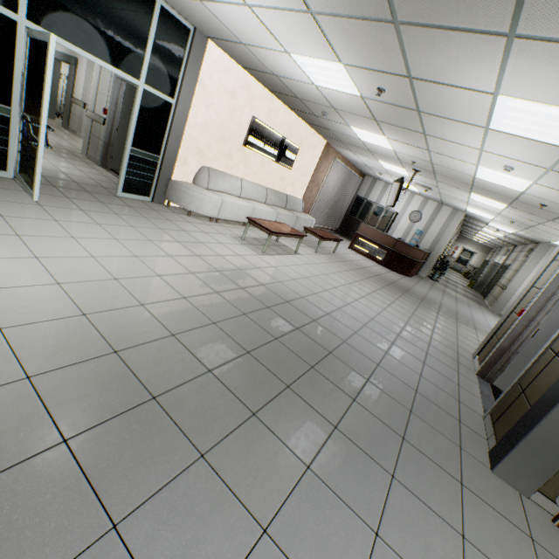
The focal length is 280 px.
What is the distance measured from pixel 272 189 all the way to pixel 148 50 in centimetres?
479

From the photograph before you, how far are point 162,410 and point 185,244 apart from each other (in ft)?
10.8

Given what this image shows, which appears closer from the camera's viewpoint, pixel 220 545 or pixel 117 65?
pixel 220 545

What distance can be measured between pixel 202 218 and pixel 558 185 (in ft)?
22.5

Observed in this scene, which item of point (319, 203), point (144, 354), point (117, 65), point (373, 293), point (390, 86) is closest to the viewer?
point (144, 354)

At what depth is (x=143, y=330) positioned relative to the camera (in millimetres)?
2387

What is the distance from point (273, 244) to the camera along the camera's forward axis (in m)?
7.16

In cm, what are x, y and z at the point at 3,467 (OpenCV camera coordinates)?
(-123, 84, 124)

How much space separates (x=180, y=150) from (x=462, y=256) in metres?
29.7

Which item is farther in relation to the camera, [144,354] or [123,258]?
[123,258]

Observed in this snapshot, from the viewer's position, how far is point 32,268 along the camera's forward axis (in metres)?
2.53

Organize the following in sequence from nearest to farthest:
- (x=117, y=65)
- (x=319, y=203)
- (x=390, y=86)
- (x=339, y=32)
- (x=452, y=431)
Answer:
(x=452, y=431) < (x=339, y=32) < (x=390, y=86) < (x=117, y=65) < (x=319, y=203)

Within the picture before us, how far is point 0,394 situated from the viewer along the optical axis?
150 centimetres

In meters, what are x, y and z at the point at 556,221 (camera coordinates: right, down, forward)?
(7.07, -1.48, 7.13)

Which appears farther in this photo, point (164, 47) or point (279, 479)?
point (164, 47)

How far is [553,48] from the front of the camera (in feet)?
7.24

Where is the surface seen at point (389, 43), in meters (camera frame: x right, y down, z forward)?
(1.20, -2.56, 3.03)

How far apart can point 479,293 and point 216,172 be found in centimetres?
1744

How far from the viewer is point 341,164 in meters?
11.7

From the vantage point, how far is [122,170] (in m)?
5.35

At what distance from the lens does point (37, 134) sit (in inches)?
143

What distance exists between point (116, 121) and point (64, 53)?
6.18 metres

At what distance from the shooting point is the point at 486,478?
8.04 ft
